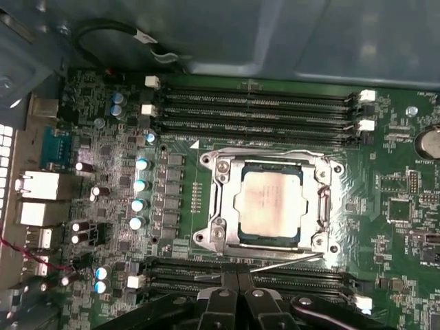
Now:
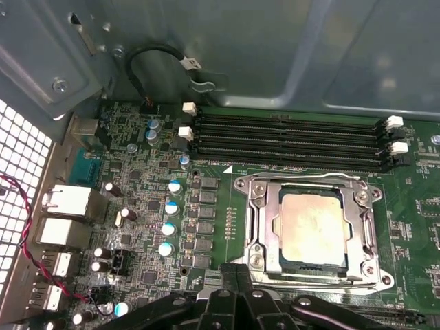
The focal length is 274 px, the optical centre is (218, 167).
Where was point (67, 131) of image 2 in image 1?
[28, 113]
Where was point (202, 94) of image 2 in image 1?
[166, 64]
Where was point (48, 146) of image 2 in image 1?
[10, 135]
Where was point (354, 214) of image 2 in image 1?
[312, 191]
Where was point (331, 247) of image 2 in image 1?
[286, 222]
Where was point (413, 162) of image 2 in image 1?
[380, 137]
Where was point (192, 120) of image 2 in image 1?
[155, 96]
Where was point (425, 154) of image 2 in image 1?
[396, 127]
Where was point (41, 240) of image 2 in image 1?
[21, 222]
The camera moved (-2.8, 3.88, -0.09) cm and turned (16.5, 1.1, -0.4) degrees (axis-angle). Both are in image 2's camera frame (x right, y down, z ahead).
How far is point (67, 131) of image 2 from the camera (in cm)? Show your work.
In image 1: (28, 113)
Lens distortion: small
Without the rotation = (28, 113) rotated by (-16.5, -1.1, 0.4) degrees = (23, 191)
Disparity in y = 191 - 131 = 60 px
Pixels from centre = 191 - 167 = 24 px
Depth = (focal length × move down - pixels from centre × move ahead) / disparity = (274 × 3.88 - 24 × (-0.09)) / 60 = (1063.12 - (-2.16)) / 60 = 1065.28 / 60 = 17.8 cm
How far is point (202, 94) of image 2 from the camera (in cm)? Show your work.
In image 1: (166, 64)
Lens distortion: small
Without the rotation = (166, 64) rotated by (-16.5, -1.1, 0.4) degrees = (164, 147)
Disparity in y = 147 - 94 = 53 px
Pixels from centre = 147 - 167 = -20 px
Depth = (focal length × move down - pixels from centre × move ahead) / disparity = (274 × 3.88 - (-20) × (-0.09)) / 53 = (1063.12 - 1.8) / 53 = 1061.32 / 53 = 20.0 cm
